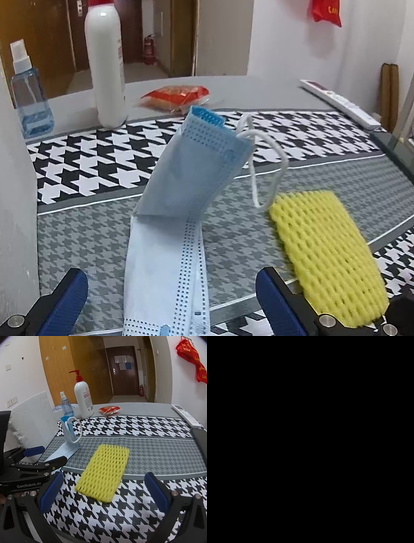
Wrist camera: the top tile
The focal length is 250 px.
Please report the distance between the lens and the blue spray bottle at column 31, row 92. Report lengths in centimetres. It's 23.6 cm away.
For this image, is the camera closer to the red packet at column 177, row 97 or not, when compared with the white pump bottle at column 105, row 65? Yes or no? no
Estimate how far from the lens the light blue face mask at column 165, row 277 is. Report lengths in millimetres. I'd estimate 128 mm.
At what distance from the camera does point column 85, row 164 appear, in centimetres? Roughly 21.9 cm from the viewpoint.
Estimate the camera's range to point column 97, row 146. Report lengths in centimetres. Somewhere near 24.5 cm.
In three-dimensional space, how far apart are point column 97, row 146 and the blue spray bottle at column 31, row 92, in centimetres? ~11.9 cm
